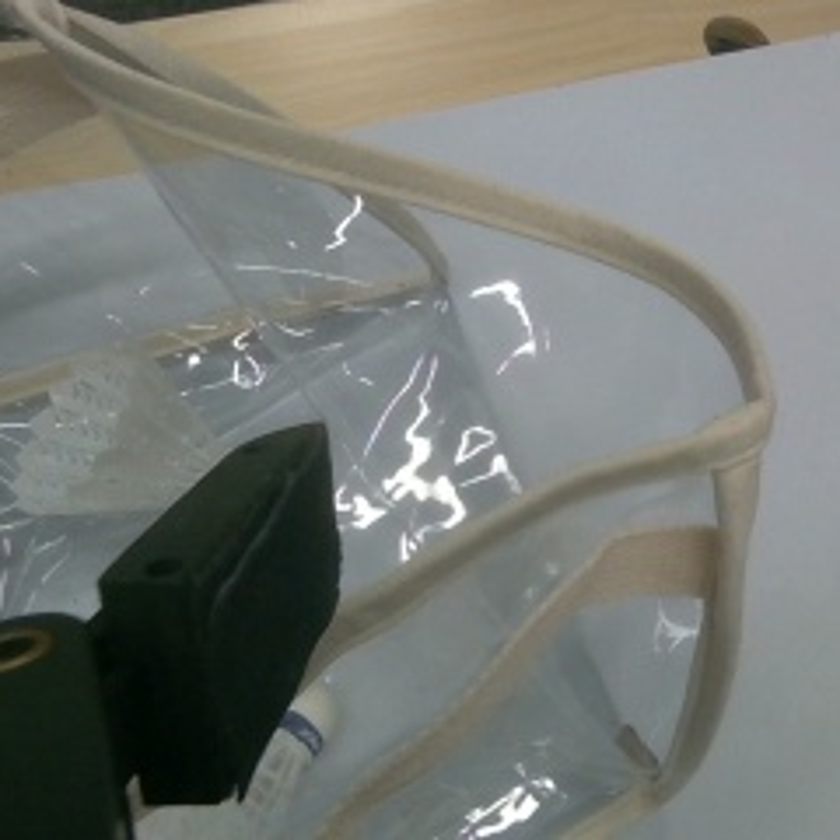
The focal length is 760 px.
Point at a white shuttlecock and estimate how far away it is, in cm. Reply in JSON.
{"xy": [120, 446], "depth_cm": 23.7}
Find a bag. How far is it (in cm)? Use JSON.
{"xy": [120, 274], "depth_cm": 31.8}
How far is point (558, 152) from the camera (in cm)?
39.8
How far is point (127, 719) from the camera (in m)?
0.066
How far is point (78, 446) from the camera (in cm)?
25.6
